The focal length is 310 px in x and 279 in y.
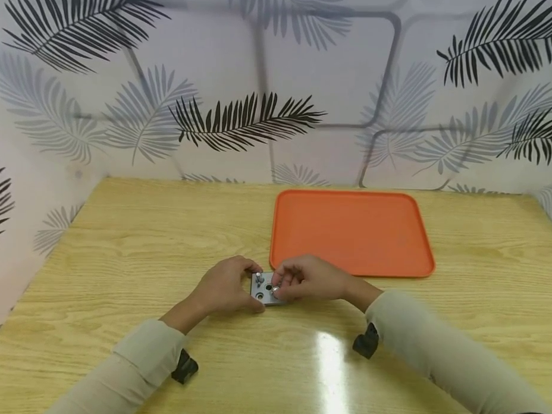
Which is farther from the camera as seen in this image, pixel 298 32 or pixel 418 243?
pixel 418 243

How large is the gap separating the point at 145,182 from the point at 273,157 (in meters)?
0.31

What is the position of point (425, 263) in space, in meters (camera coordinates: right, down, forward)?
(0.275, 0.115, 0.540)

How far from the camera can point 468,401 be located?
309 millimetres

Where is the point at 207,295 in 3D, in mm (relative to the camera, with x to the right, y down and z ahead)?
(-94, 135, 438)

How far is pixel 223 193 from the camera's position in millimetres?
707

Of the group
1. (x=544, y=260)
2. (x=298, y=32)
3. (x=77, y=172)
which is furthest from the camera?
(x=77, y=172)

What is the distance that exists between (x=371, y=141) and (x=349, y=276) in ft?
0.95

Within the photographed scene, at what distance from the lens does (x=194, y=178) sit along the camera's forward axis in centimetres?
72.3

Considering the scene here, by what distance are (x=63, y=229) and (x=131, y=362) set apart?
0.40 metres

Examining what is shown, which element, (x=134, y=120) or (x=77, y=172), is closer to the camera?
(x=134, y=120)

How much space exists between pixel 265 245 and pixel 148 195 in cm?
30.3

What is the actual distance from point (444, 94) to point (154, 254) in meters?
0.60

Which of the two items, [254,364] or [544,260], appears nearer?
[254,364]

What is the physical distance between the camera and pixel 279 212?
634 millimetres

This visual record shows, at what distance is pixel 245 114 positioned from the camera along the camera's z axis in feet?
1.75

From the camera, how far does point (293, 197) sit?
2.120 feet

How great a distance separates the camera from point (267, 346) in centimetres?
48.0

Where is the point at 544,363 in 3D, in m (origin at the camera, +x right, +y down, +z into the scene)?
(0.409, 0.266, 0.428)

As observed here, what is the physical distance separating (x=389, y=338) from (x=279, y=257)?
25.2cm

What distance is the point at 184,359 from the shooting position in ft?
1.34

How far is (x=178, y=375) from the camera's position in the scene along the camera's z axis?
425 mm

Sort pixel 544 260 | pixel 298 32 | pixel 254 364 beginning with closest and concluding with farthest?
pixel 298 32, pixel 254 364, pixel 544 260
